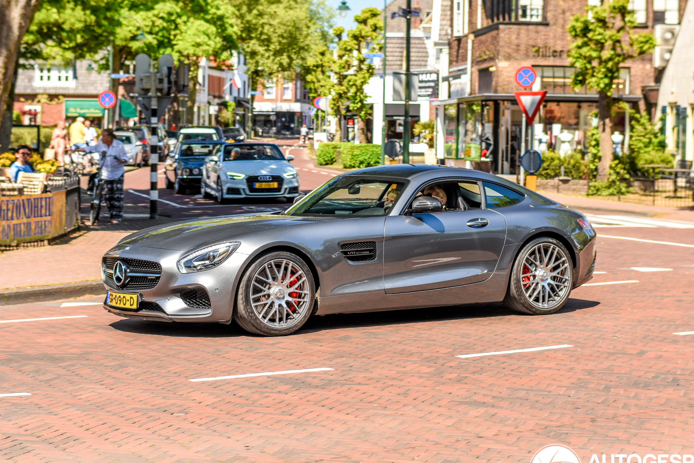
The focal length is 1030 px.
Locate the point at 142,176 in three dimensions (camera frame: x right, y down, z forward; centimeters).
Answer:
(-794, -213, 3976)

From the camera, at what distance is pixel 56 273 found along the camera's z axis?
1228 centimetres

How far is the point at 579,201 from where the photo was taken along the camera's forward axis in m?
29.3

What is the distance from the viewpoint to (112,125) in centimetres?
5938

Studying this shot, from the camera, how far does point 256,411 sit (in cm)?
618

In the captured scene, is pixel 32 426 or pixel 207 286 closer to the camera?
pixel 32 426

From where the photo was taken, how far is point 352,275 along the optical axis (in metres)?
8.84

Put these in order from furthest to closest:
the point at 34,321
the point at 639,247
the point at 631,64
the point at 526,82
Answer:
the point at 631,64, the point at 526,82, the point at 639,247, the point at 34,321

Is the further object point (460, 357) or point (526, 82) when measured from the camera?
point (526, 82)

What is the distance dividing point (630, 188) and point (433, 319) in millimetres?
24820

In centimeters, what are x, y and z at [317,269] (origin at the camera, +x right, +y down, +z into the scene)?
(-25, 32, 867)

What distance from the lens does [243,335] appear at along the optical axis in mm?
8742

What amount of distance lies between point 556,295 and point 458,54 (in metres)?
37.0

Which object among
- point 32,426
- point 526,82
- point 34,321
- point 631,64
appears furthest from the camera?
point 631,64

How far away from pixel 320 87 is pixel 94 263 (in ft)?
170

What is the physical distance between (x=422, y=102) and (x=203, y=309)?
5805 cm

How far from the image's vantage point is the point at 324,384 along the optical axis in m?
6.90

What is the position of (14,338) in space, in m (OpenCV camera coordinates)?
(-2.83, 0.91, 8.70)

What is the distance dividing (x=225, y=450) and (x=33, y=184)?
435 inches

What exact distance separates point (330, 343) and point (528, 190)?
2970 millimetres

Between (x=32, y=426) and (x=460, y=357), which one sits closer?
(x=32, y=426)

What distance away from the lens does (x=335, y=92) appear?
200 feet

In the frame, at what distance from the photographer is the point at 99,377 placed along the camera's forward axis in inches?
279
